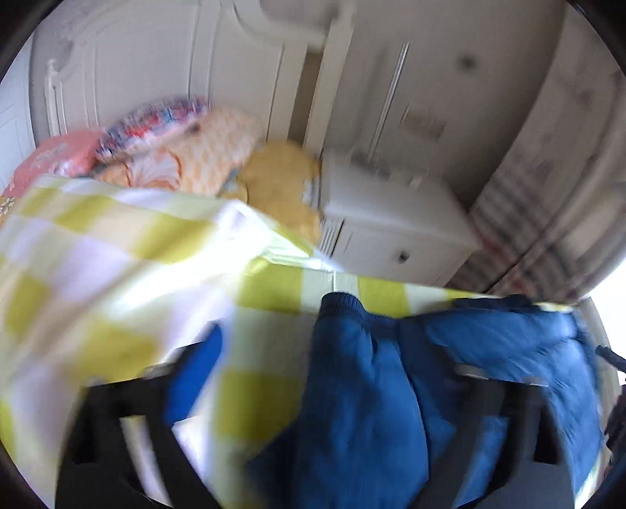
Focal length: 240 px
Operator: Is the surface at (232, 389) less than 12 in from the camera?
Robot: yes
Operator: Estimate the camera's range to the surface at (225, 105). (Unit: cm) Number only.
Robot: 67.5
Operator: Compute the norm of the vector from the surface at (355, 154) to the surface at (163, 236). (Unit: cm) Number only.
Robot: 78.4
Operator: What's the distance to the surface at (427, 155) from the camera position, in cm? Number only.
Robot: 82.7
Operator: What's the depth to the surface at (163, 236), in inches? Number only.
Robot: 6.5
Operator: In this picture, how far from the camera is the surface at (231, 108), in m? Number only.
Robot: 0.673
